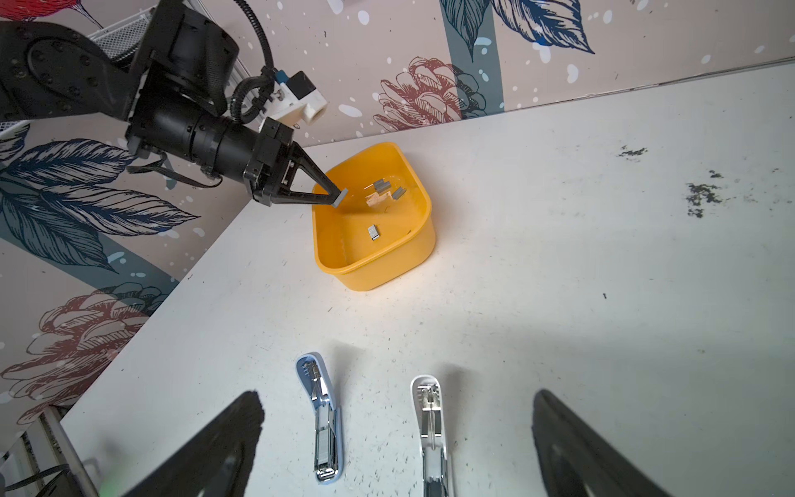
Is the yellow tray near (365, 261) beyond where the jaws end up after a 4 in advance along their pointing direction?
yes
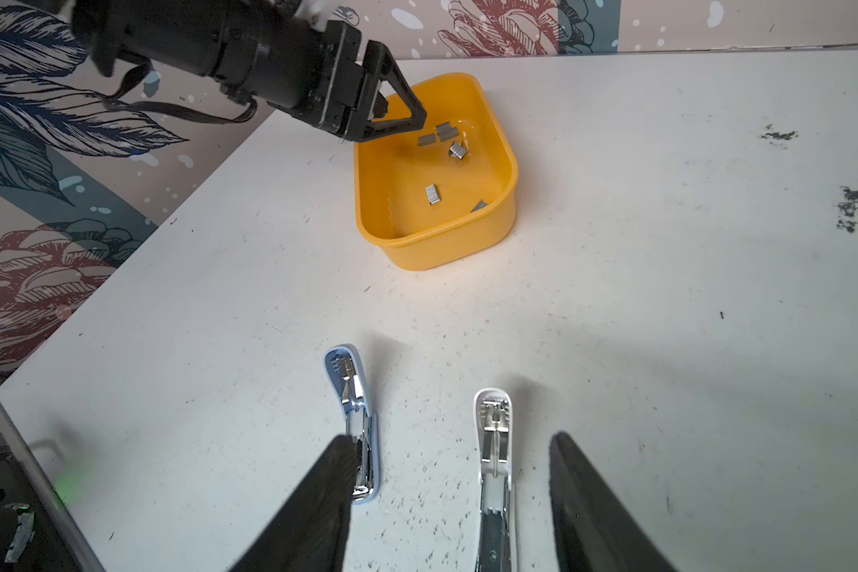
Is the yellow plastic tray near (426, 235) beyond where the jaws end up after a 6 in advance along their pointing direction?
yes
